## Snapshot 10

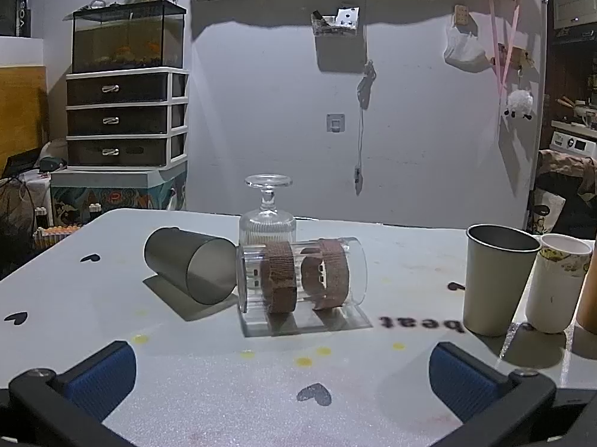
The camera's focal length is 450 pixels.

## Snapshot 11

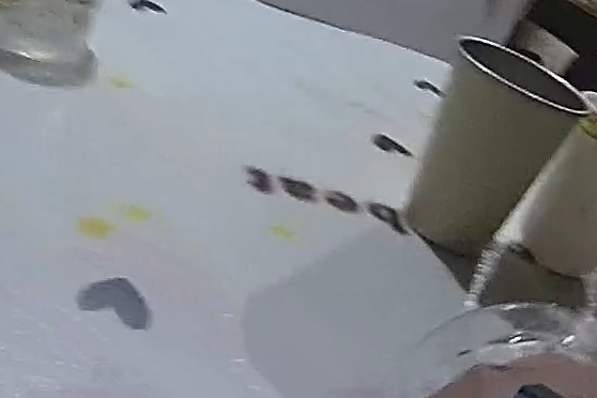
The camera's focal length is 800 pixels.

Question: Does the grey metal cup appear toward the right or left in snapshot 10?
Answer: left

